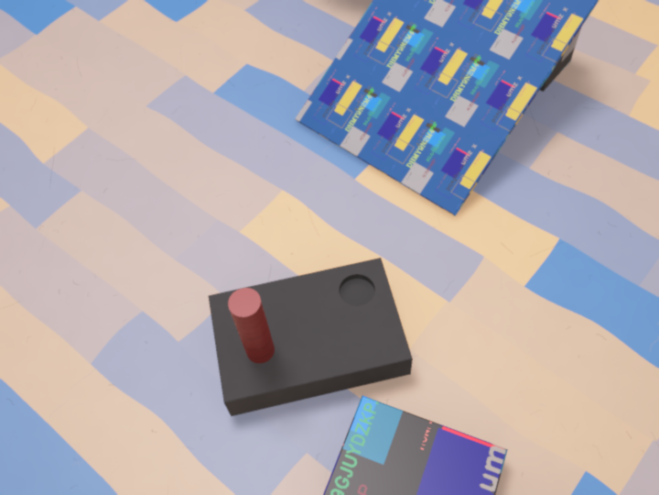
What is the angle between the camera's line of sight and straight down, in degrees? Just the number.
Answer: 32
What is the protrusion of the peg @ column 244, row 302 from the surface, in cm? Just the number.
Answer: 6
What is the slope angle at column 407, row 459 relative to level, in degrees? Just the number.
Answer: 0
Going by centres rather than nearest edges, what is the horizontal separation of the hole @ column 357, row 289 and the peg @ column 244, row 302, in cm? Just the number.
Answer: 7
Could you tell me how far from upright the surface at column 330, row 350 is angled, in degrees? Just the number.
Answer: 90
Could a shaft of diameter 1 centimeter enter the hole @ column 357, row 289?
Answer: yep
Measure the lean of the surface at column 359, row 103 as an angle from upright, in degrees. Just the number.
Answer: 64
